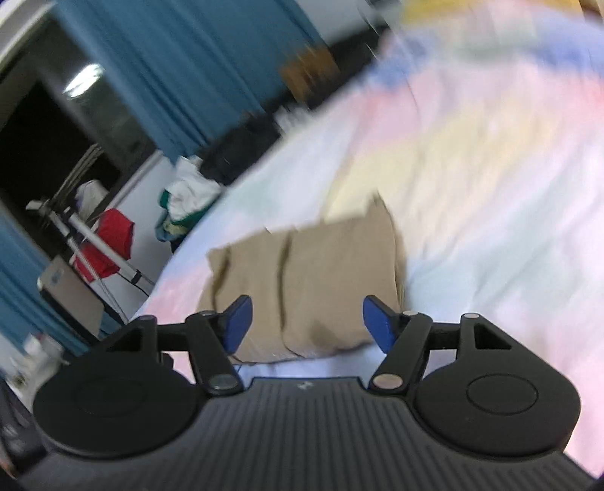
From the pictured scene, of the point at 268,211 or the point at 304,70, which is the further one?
the point at 304,70

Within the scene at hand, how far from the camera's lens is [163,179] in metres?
1.521

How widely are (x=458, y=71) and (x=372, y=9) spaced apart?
111.3 centimetres

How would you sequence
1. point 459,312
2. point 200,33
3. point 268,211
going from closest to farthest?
point 459,312 < point 268,211 < point 200,33

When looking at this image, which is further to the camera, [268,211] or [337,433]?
[268,211]

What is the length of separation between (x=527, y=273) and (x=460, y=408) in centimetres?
19.1

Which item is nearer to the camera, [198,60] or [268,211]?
[268,211]

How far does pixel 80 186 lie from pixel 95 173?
0.691 feet

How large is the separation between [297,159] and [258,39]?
1410 mm

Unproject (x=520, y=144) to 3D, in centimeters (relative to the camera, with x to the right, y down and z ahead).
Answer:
(26.2, -11.2, 25.6)

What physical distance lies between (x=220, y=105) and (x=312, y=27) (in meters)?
0.863

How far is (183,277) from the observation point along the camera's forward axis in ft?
1.742

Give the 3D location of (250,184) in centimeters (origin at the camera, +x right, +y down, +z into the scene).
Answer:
(-12.9, -11.9, 63.0)

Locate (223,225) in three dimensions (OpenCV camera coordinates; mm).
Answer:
(-176, -22, 576)

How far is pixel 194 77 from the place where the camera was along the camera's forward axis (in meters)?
1.360

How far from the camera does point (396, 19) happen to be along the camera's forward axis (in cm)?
110.3

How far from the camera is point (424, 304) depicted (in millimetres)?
226

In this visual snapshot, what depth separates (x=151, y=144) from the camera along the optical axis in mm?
1496

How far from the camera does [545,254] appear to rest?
168 mm

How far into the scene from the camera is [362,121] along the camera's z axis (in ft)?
1.792

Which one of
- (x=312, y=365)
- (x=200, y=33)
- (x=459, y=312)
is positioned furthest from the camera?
(x=200, y=33)

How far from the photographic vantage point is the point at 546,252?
168 mm

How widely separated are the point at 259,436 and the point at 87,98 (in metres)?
2.026
